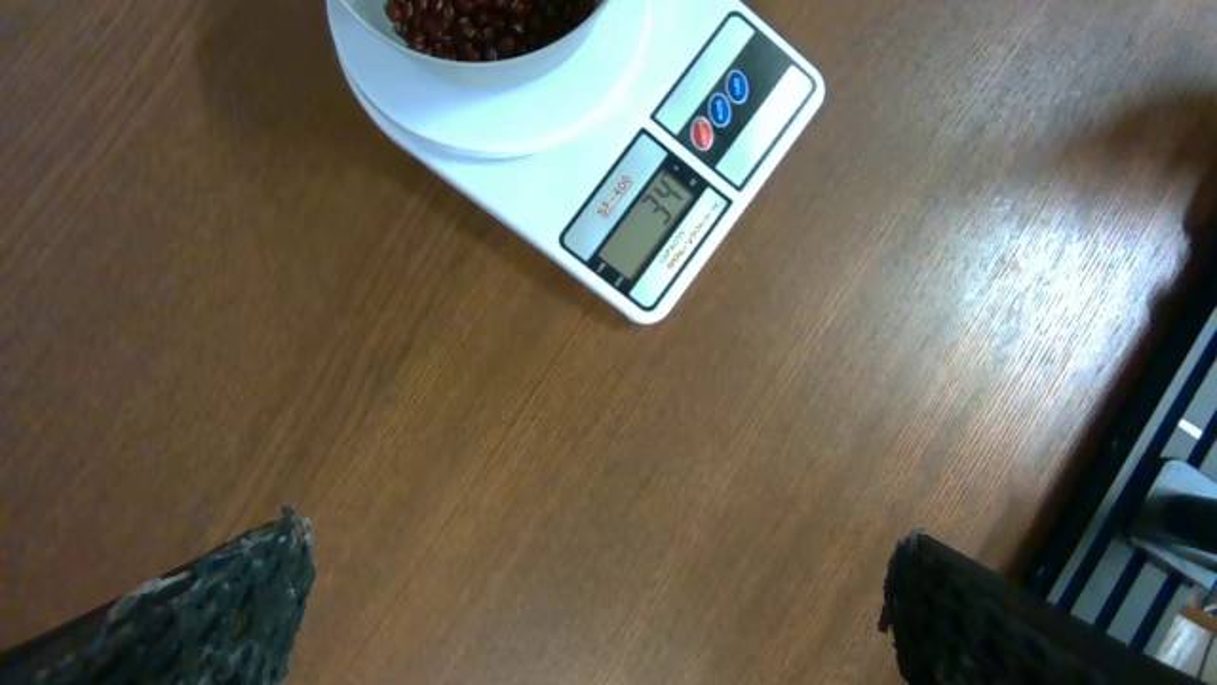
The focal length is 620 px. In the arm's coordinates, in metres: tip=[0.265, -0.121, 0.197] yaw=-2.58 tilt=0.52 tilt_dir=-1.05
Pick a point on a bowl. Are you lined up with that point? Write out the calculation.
Bowl: pixel (508, 73)
Spot straight below the gripper: (597, 438)
Offset right in the picture ~ -0.036 m
Offset up in the picture ~ 0.147 m
Picture right, in the arm's axes = (cos(yaw), sin(yaw)) = (cos(-2.58), sin(-2.58)) = (-0.846, -0.533)
Picture up, in the arm's axes = (-sin(yaw), cos(yaw)) = (0.533, -0.846)
Move = offset right * picture right + offset up * picture up = -0.036 * (-0.846, -0.533) + 0.147 * (0.533, -0.846) = (0.109, -0.105) m
Target = tip + move = (0.265, -0.121) + (0.109, -0.105) = (0.374, -0.226) m
Distance to move = sqrt(0.109**2 + (-0.105)**2) = 0.151 m
Lined up (within 0.02 m)? 0.151 >= 0.02, so no
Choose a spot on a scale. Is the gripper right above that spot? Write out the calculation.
Scale: pixel (615, 155)
Spot straight below the gripper: (597, 438)
Offset right in the picture ~ 0.007 m
Offset up in the picture ~ 0.133 m
Picture right, in the arm's axes = (cos(yaw), sin(yaw)) = (cos(-2.58), sin(-2.58)) = (-0.846, -0.533)
Picture up, in the arm's axes = (-sin(yaw), cos(yaw)) = (0.533, -0.846)
Move = offset right * picture right + offset up * picture up = 0.007 * (-0.846, -0.533) + 0.133 * (0.533, -0.846) = (0.065, -0.116) m
Target = tip + move = (0.265, -0.121) + (0.065, -0.116) = (0.330, -0.237) m
Distance to move = sqrt(0.065**2 + (-0.116)**2) = 0.133 m
Lined up (within 0.02 m)? 0.133 >= 0.02, so no
